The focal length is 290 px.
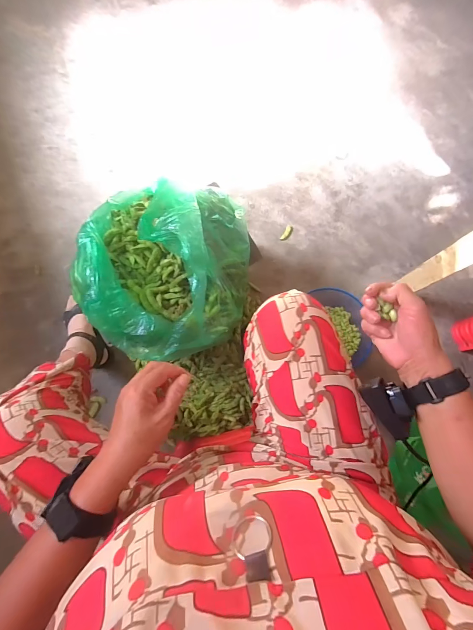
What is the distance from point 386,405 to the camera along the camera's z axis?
0.35 meters

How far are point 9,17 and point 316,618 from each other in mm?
2059

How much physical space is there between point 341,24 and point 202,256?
1.38 metres

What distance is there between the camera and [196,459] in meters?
0.41

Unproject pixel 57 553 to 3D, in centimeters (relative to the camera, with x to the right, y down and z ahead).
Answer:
(-16.2, 21.6, 26.5)

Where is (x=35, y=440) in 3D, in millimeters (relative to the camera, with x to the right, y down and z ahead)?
(-271, 170, 397)

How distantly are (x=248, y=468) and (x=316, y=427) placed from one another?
0.10 metres

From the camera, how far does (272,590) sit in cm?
18.2

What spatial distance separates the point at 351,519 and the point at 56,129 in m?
1.36

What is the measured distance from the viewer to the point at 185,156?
1.11m

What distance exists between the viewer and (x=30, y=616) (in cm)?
23.8

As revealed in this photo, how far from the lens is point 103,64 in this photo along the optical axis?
113.2cm

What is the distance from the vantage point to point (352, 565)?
0.18m

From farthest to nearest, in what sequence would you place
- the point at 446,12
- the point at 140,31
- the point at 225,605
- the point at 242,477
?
the point at 446,12, the point at 140,31, the point at 242,477, the point at 225,605

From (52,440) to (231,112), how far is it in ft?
3.92

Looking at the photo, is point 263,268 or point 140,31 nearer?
point 263,268

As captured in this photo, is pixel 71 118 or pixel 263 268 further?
pixel 71 118

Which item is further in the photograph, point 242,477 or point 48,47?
point 48,47

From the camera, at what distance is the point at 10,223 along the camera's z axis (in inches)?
37.49

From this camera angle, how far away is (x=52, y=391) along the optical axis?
0.49 meters

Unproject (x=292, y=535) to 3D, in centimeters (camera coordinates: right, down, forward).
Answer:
(3.9, 15.5, 20.7)

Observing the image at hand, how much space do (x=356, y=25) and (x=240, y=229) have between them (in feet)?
4.12

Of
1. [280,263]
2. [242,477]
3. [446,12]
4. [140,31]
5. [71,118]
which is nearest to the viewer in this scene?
[242,477]
